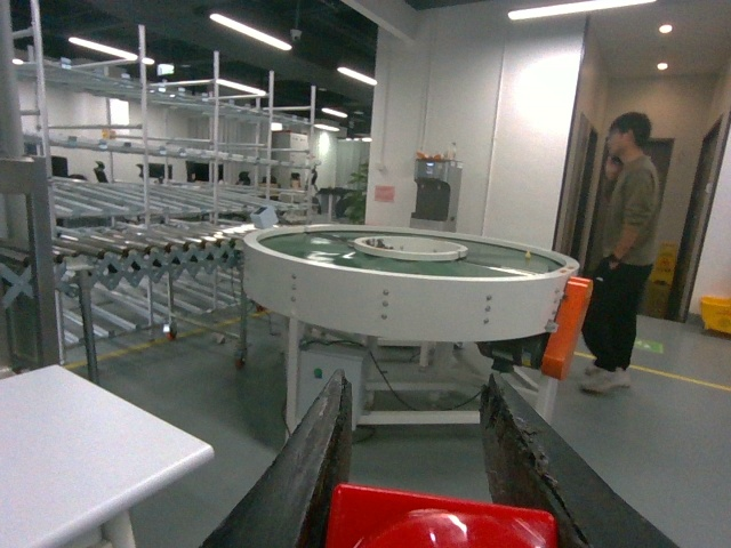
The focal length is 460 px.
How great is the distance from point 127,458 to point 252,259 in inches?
53.02

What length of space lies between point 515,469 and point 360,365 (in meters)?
1.712

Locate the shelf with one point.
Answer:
(136, 148)

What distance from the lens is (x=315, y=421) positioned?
0.080 m

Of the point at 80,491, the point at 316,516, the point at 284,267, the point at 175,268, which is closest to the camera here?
the point at 316,516

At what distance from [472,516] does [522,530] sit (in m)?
0.018

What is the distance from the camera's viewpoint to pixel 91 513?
0.547 metres

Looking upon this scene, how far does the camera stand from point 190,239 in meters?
2.340

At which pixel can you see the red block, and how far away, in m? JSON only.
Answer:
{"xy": [443, 517], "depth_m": 0.064}

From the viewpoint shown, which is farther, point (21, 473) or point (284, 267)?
point (284, 267)

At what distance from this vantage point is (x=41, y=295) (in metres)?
1.163

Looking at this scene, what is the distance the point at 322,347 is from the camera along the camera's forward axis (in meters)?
1.814

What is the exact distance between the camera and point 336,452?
2.94 inches

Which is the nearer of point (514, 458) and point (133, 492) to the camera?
point (514, 458)

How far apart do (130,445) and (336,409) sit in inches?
28.35

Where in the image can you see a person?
(623,251)

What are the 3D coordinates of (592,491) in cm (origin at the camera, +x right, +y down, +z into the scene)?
(3.2, 3.0, 6.7)

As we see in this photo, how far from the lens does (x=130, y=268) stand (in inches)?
78.30

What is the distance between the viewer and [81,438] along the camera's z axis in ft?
2.241

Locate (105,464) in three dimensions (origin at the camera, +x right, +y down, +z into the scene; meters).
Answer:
(-0.372, 0.249, 0.629)
